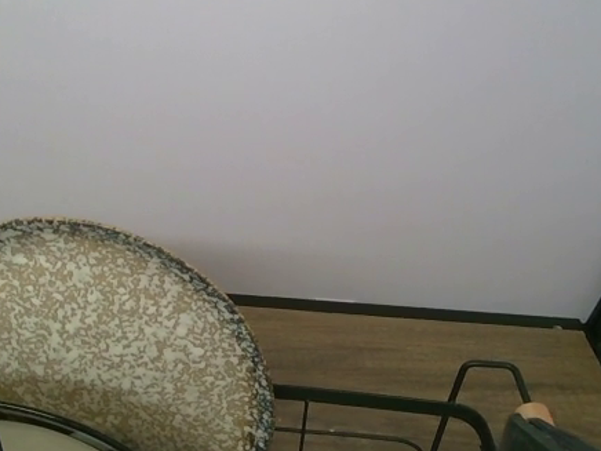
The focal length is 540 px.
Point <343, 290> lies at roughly sixty-nine centimetres from the camera.
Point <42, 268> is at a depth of thirty-three centimetres.
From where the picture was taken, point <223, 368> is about thirty-five centimetres away.
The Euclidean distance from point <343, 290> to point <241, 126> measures twenty-five centimetres.
